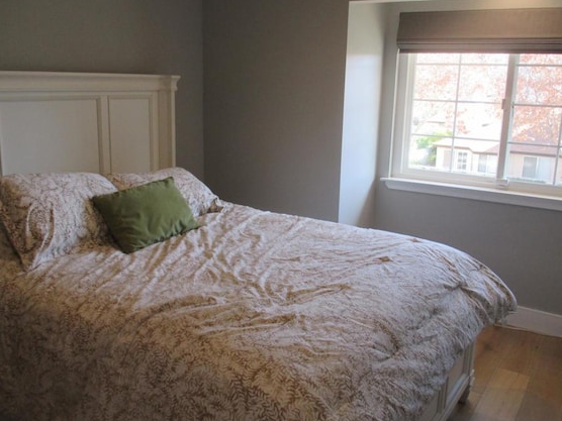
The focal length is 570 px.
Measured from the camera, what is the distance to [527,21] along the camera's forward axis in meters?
3.15

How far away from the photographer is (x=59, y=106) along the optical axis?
276 cm

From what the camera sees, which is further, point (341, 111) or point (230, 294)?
point (341, 111)

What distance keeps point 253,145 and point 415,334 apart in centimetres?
216

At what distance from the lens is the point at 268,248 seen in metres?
2.40

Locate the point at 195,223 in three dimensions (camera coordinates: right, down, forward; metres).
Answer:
(-0.40, 0.06, 2.66)

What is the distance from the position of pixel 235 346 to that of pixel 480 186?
2466 millimetres

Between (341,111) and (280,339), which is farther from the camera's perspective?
(341,111)

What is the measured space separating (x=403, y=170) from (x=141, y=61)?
182 cm

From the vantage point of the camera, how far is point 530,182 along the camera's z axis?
3373mm

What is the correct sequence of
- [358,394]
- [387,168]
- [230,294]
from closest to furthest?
[358,394] → [230,294] → [387,168]

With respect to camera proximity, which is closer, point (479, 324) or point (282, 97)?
point (479, 324)

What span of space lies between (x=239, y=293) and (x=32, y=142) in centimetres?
141

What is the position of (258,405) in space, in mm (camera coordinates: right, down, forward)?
(-56, 482, 1397)

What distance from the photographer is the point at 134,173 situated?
9.84ft

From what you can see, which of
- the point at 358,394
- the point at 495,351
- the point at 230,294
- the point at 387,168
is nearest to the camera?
the point at 358,394

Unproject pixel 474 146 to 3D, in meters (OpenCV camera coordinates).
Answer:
(1.22, -0.40, 3.55)

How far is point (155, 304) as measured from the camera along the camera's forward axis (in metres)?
1.80

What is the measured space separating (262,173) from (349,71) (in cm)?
88

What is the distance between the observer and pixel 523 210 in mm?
3323

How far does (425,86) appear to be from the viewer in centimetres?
365

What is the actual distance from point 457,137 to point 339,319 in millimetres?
2247

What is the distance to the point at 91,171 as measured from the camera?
298 centimetres
